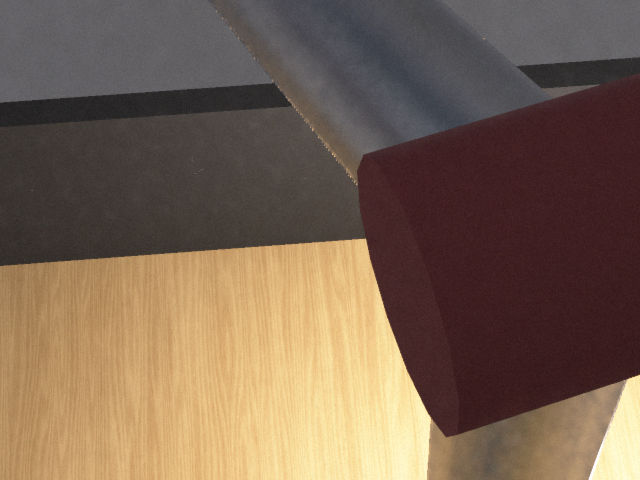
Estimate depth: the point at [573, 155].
0.305 meters
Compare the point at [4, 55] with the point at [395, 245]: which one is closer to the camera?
the point at [395, 245]
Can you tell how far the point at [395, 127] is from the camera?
0.352 meters
